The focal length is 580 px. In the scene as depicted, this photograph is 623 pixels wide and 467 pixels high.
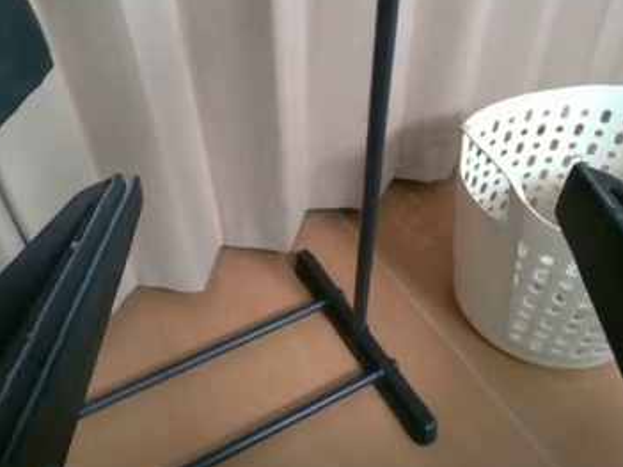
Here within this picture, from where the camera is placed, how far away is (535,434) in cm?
89.4

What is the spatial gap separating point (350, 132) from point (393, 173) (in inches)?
6.87

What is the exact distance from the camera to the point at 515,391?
3.113 feet

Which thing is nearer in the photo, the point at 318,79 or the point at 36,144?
the point at 36,144

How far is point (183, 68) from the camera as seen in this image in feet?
2.873

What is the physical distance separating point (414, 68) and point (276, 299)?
50.6cm

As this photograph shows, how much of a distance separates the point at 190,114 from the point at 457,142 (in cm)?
57.7

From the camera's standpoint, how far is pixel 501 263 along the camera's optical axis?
33.64 inches

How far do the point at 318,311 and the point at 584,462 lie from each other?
48.5 centimetres

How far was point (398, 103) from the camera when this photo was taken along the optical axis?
1.100 metres

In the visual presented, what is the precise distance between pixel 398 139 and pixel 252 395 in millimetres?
570

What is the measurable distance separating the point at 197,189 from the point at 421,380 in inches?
19.57

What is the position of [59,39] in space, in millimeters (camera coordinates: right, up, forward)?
(-333, 256, 751)

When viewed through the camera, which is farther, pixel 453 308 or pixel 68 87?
pixel 453 308

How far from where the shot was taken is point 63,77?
79.1cm

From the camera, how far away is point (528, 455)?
34.27 inches

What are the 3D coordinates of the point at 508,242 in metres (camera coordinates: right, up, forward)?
(0.276, -0.012, 0.813)

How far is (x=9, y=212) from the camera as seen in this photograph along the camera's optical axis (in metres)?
0.807

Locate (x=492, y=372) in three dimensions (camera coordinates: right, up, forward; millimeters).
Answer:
(303, -232, 978)

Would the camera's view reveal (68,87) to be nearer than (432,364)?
Yes

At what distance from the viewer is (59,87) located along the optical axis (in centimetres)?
79.0
